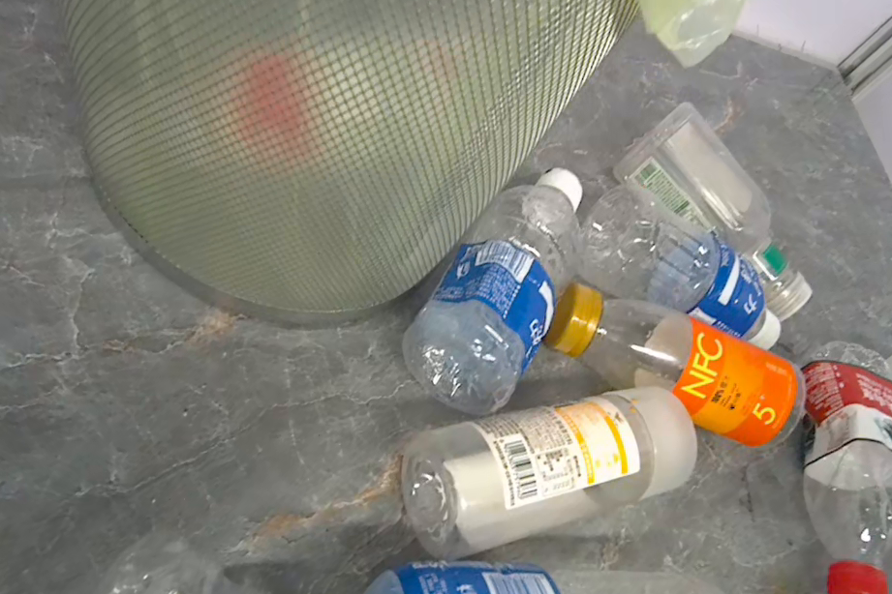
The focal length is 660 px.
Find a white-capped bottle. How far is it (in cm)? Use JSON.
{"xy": [501, 480], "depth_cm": 29.9}
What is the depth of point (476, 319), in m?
0.326
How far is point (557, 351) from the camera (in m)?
0.417
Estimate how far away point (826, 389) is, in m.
0.447
